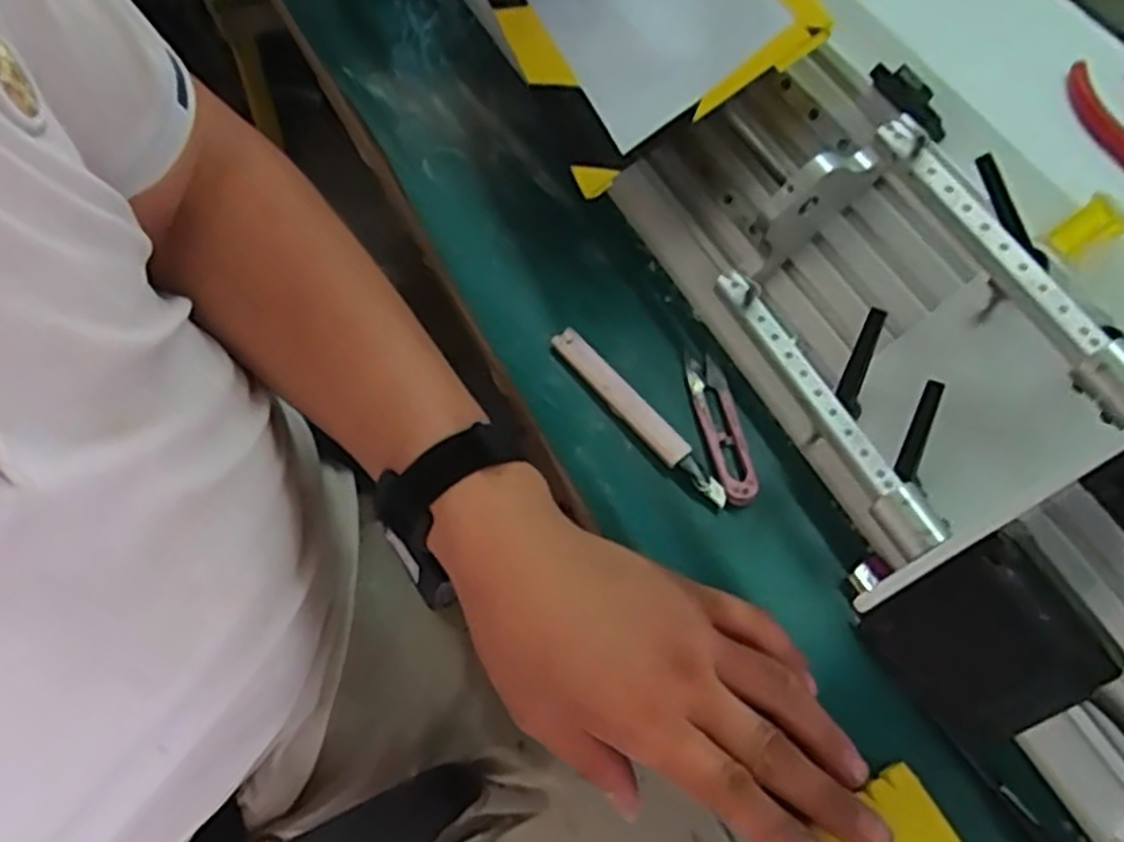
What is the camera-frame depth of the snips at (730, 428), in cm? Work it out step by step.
Edges: (691, 354), (741, 506)
Real span parallel to the image plane ≈ 8.9 cm
Span in pixels = sqrt((741 - 691)^2 + (506 - 354)^2) = 160 px
Focal length ≈ 820 px
Depth = focal length * real span / span in pixels = 820 * 8.9 / 160 = 45.6 cm
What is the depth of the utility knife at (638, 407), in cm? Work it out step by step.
Edges: (556, 334), (726, 503)
Real span parallel to the image plane ≈ 13.3 cm
Span in pixels = sqrt((726 - 556)^2 + (503 - 334)^2) = 240 px
Depth = focal length * real span / span in pixels = 820 * 13.3 / 240 = 45.4 cm
